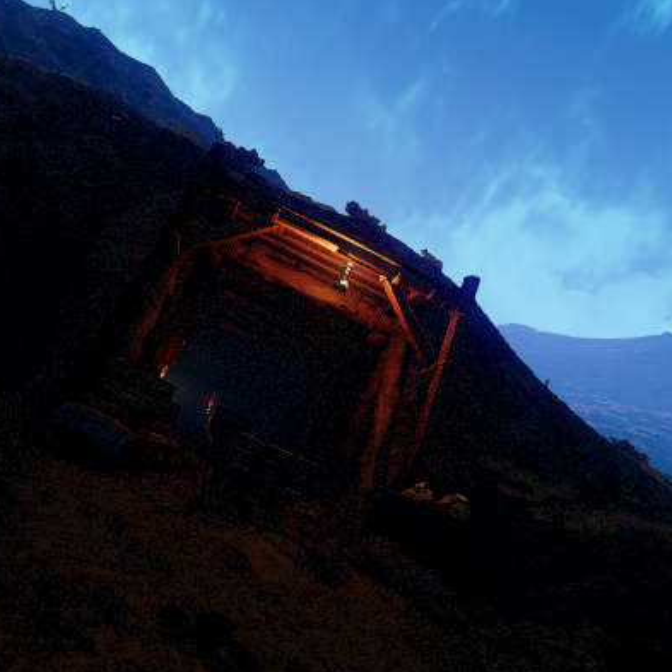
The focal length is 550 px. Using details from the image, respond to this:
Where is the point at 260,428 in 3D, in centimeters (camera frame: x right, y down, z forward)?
(-345, 423, 2418)

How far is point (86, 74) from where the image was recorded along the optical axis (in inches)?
1383

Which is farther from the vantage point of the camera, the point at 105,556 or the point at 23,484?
the point at 23,484

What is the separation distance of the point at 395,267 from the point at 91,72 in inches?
1362

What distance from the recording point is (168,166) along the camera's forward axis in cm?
1264

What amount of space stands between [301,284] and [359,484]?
4.17 m

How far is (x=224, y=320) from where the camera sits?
618 inches

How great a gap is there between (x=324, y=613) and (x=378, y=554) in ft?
7.63

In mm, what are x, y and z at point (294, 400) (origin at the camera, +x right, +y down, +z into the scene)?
(-1573, 2466, 20063)

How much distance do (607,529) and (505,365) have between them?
5906 millimetres

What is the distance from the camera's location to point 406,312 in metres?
9.49

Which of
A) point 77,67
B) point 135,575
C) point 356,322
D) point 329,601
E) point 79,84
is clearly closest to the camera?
point 135,575

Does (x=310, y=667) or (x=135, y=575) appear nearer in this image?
(x=310, y=667)

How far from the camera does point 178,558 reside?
463cm

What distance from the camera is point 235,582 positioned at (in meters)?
4.67

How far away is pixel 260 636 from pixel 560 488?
8.32 meters

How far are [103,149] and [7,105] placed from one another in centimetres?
280

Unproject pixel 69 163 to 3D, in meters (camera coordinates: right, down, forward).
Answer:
(-5.42, -3.44, 11.06)

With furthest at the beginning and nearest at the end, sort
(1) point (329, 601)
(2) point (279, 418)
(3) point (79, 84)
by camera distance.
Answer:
(2) point (279, 418)
(3) point (79, 84)
(1) point (329, 601)

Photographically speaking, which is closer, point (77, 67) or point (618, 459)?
point (618, 459)

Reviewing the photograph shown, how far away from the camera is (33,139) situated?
37.1ft

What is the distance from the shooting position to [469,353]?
13.2 metres

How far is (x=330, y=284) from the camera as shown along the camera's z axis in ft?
38.1
